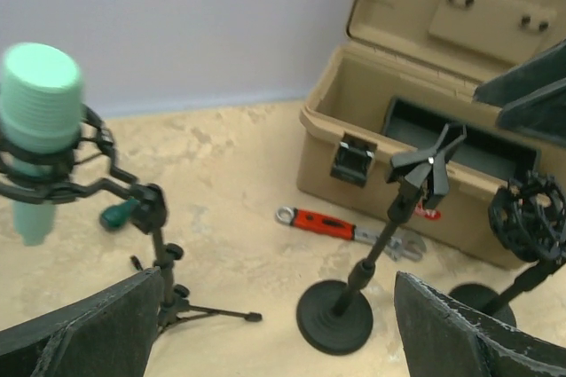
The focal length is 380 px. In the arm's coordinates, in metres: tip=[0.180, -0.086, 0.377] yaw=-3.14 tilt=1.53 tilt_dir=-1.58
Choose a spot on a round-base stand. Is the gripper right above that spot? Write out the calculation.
Round-base stand: pixel (336, 334)
Where the gripper would land: below the image
Error right in the image ≈ 0.121 m
Error up in the image ≈ 0.127 m
Image right, in the arm's axes = (cos(yaw), sin(yaw)) = (cos(-3.14), sin(-3.14)) = (-1.000, -0.002)
Image up, in the arm's axes = (-sin(yaw), cos(yaw)) = (0.002, -1.000)
Move = error right × image right + error up × image up = 0.121 × (-1.000, -0.002) + 0.127 × (0.002, -1.000) = (-0.121, -0.127) m
New position = tip + move = (0.180, -0.086) + (-0.121, -0.127) = (0.059, -0.213) m
Distance to move = √((-0.121)² + (-0.127)²) = 0.175 m
Lined up (within 0.02 m)? 0.175 ≥ 0.02, so no
